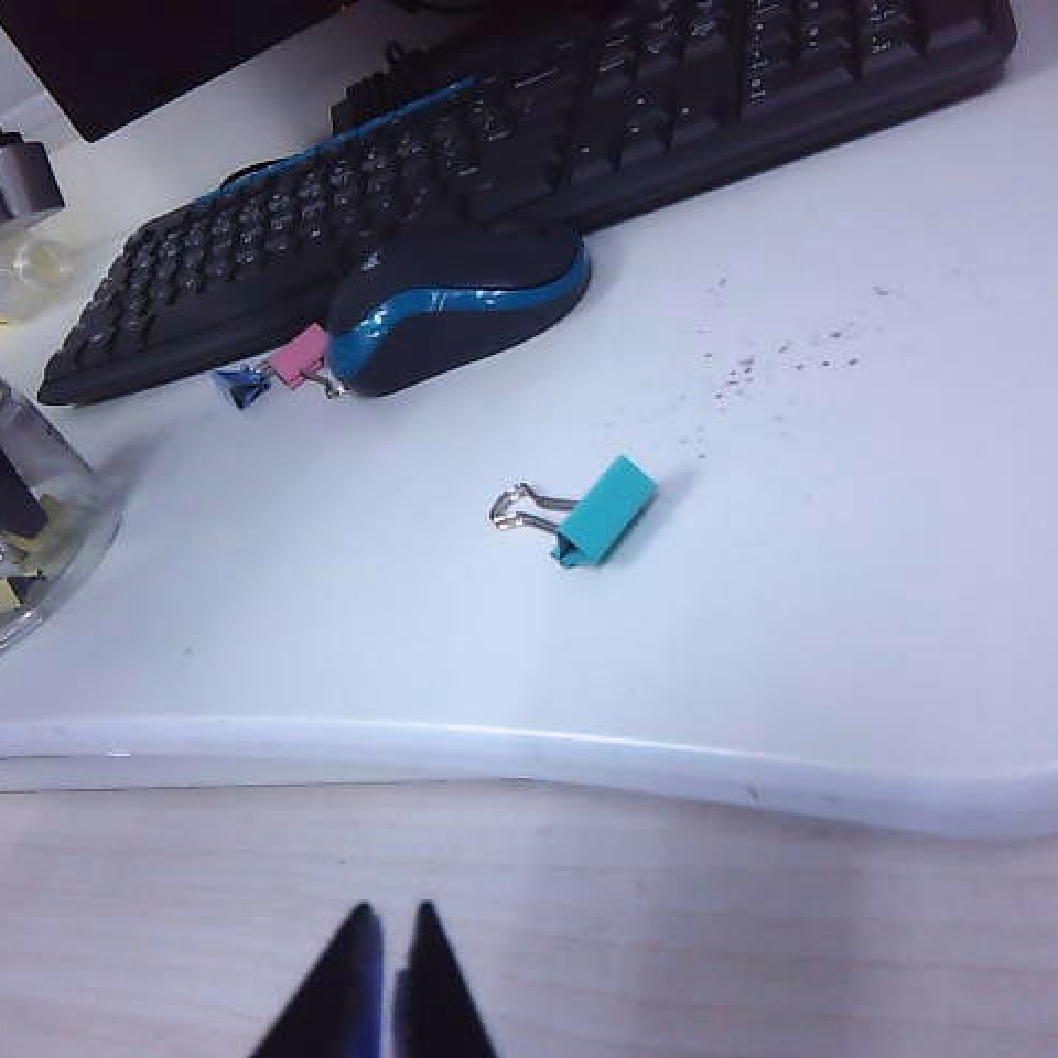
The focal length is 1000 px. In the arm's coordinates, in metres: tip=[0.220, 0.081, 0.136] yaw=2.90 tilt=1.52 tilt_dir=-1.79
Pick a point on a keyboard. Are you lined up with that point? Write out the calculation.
Keyboard: pixel (627, 109)
Where the gripper would land, going straight down: below the image
Gap right in the image ≈ 0.045 m
Gap up in the image ≈ 0.340 m
Image right, in the arm's axes = (cos(yaw), sin(yaw)) = (cos(2.90), sin(2.90)) = (-0.971, 0.239)
Image up, in the arm's axes = (-sin(yaw), cos(yaw)) = (-0.239, -0.971)
Move = gap right · image right + gap up · image up = 0.045 · (-0.971, 0.239) + 0.340 · (-0.239, -0.971) = (-0.125, -0.319) m
Goal = tip + move = (0.220, 0.081) + (-0.125, -0.319) = (0.095, -0.238) m
Distance to move = √((-0.125)² + (-0.319)²) = 0.343 m
Lined up (within 0.02 m)? 0.343 ≥ 0.02, so no
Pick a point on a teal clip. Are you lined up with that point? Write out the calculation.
Teal clip: pixel (622, 494)
Where the gripper would land, going straight down: below the image
Gap right in the image ≈ 0.014 m
Gap up in the image ≈ 0.140 m
Image right, in the arm's axes = (cos(yaw), sin(yaw)) = (cos(2.90), sin(2.90)) = (-0.971, 0.239)
Image up, in the arm's axes = (-sin(yaw), cos(yaw)) = (-0.239, -0.971)
Move = gap right · image right + gap up · image up = 0.014 · (-0.971, 0.239) + 0.140 · (-0.239, -0.971) = (-0.047, -0.133) m
Goal = tip + move = (0.220, 0.081) + (-0.047, -0.133) = (0.173, -0.052) m
Distance to move = √((-0.047)² + (-0.133)²) = 0.141 m
Lined up (within 0.02 m)? 0.141 ≥ 0.02, so no
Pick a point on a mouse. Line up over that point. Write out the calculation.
Mouse: pixel (441, 298)
Where the gripper would land, going straight down: below the image
Gap right in the image ≈ -0.030 m
Gap up in the image ≈ 0.252 m
Image right, in the arm's axes = (cos(yaw), sin(yaw)) = (cos(2.90), sin(2.90)) = (-0.971, 0.239)
Image up, in the arm's axes = (-sin(yaw), cos(yaw)) = (-0.239, -0.971)
Move = gap right · image right + gap up · image up = -0.030 · (-0.971, 0.239) + 0.252 · (-0.239, -0.971) = (-0.031, -0.252) m
Goal = tip + move = (0.220, 0.081) + (-0.031, -0.252) = (0.189, -0.171) m
Distance to move = √((-0.031)² + (-0.252)²) = 0.254 m
Already lined up (within 0.02 m)? 0.254 ≥ 0.02, so no
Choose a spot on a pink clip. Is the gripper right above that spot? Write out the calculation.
Pink clip: pixel (298, 358)
Where the gripper would land, going straight down: below the image
Gap right in the image ≈ -0.108 m
Gap up in the image ≈ 0.310 m
Image right, in the arm's axes = (cos(yaw), sin(yaw)) = (cos(2.90), sin(2.90)) = (-0.971, 0.239)
Image up, in the arm's axes = (-sin(yaw), cos(yaw)) = (-0.239, -0.971)
Move = gap right · image right + gap up · image up = -0.108 · (-0.971, 0.239) + 0.310 · (-0.239, -0.971) = (0.031, -0.327) m
Goal = tip + move = (0.220, 0.081) + (0.031, -0.327) = (0.251, -0.246) m
Distance to move = √(0.031² + (-0.327)²) = 0.328 m
Lined up (within 0.02 m)? 0.328 ≥ 0.02, so no
